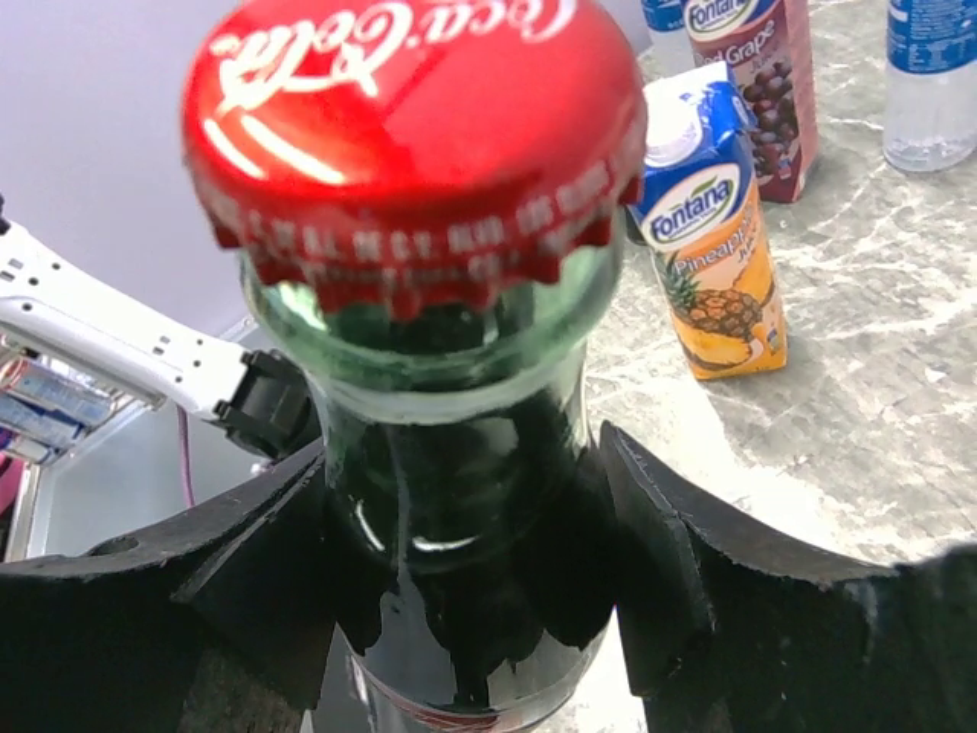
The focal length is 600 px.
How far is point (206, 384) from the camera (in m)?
0.490
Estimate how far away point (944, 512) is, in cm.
36.5
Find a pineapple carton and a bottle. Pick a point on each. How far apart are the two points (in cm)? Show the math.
Pineapple carton: pixel (710, 245), depth: about 34.3 cm
Bottle: pixel (458, 504), depth: about 8.9 cm
Offset across the image: about 15.5 cm
Depth offset = 34.3 - 8.9 = 25.4 cm
Distance = sqrt(offset across the image^2 + depth offset^2) = sqrt(15.5^2 + 25.4^2) = 29.8 cm
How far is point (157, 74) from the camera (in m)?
0.594
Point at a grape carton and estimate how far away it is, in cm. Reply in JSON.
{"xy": [764, 92], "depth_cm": 43.9}
